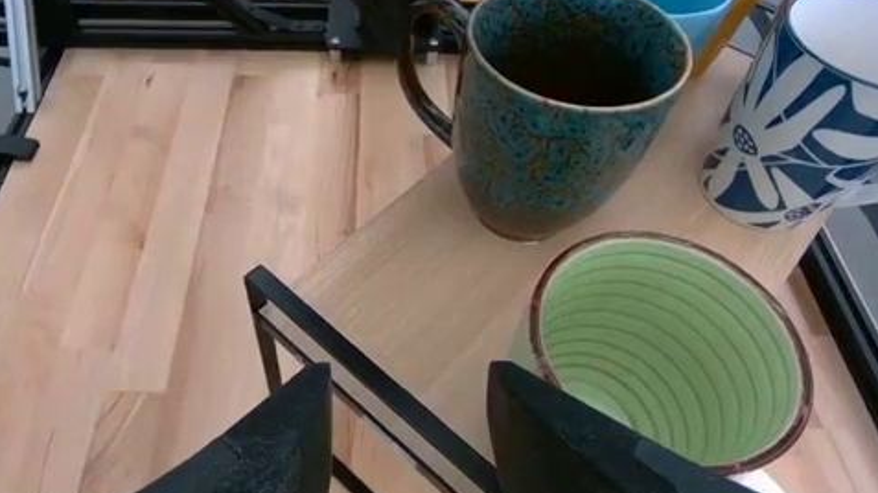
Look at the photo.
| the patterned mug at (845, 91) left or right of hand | Right. |
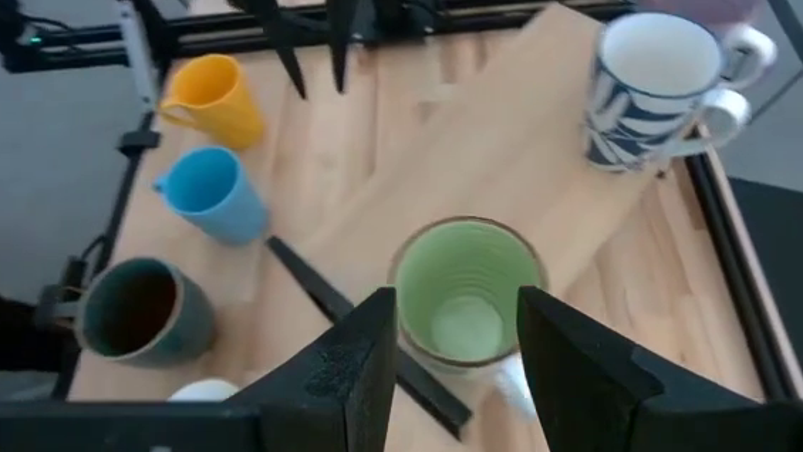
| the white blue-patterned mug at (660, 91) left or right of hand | Right. |
